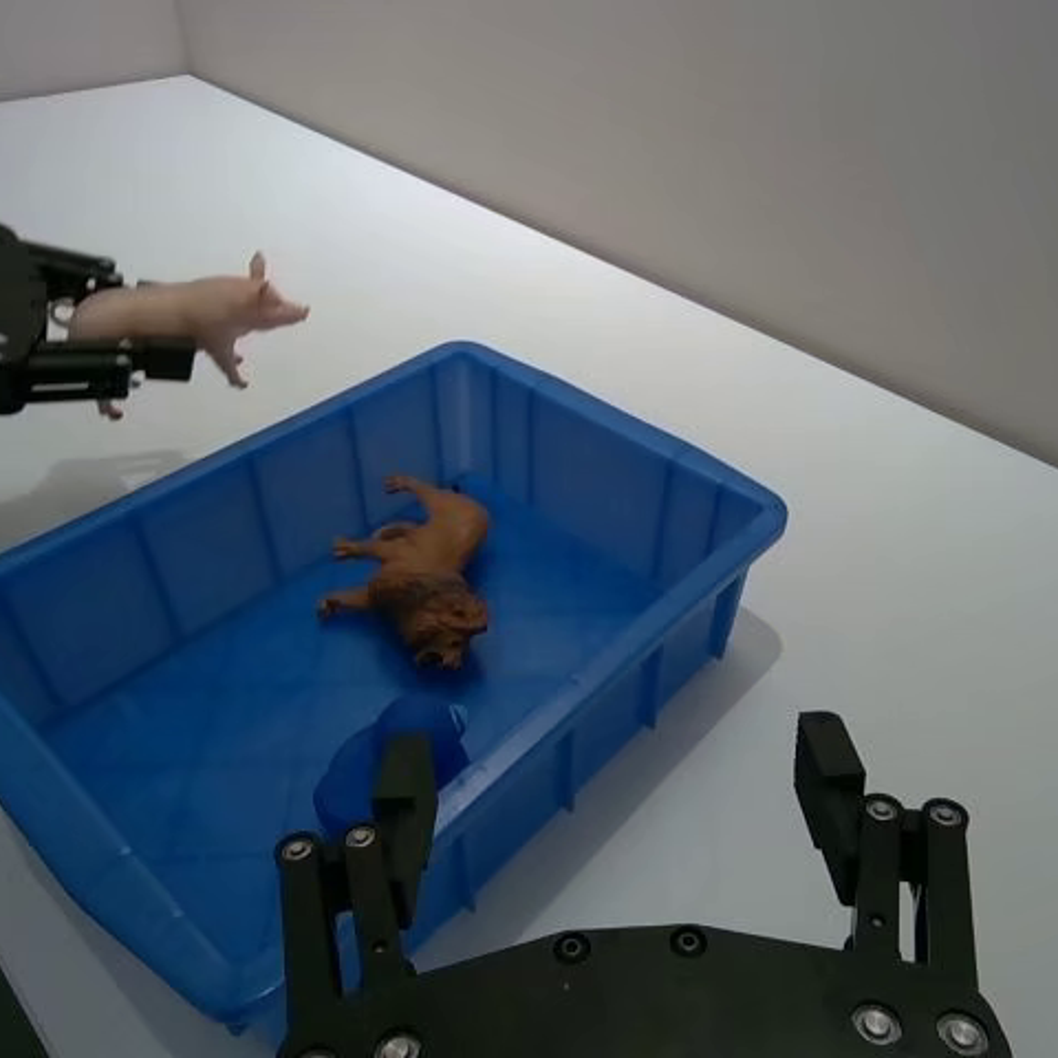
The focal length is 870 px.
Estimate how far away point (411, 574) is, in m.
0.337
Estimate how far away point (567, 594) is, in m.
0.376
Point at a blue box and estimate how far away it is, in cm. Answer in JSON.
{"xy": [135, 673], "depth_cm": 32.2}
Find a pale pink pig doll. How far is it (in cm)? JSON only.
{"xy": [219, 309], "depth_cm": 36.2}
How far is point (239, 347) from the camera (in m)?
0.516
